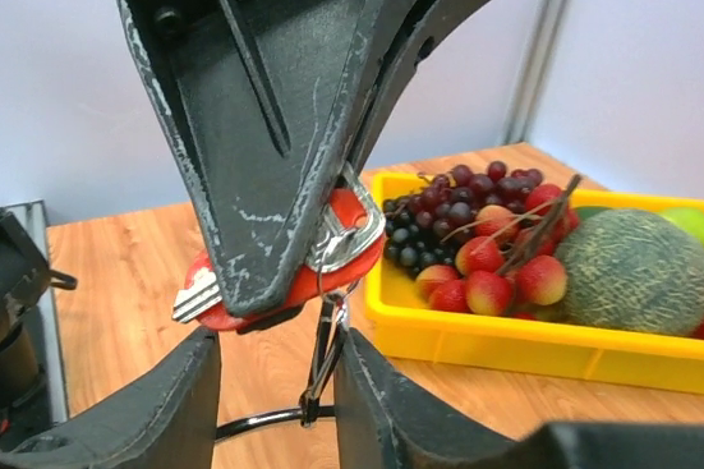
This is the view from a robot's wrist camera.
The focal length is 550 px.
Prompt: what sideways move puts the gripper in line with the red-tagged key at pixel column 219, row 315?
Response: Left by 0.3in

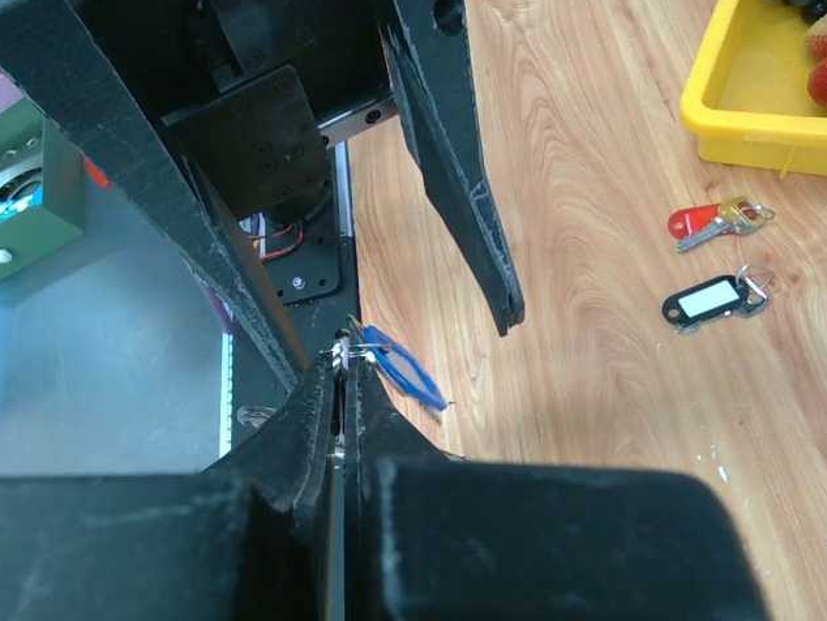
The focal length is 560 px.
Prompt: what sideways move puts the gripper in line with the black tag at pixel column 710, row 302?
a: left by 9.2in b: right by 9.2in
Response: b

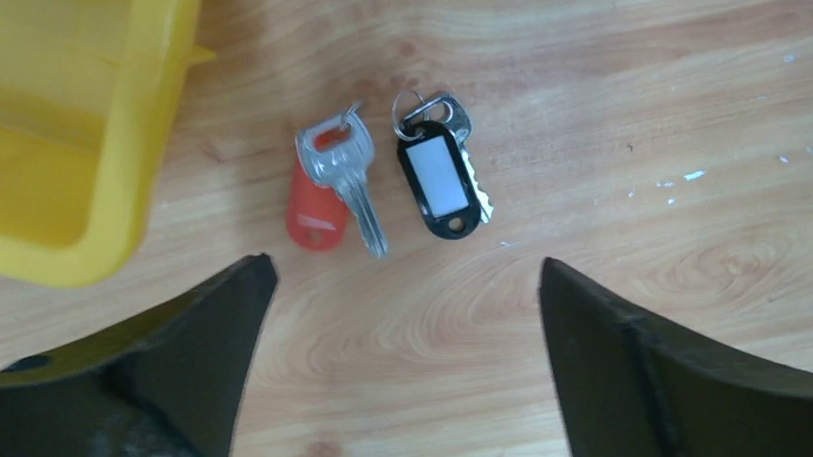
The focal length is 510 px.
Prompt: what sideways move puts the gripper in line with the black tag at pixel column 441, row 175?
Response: Right by 0.6in

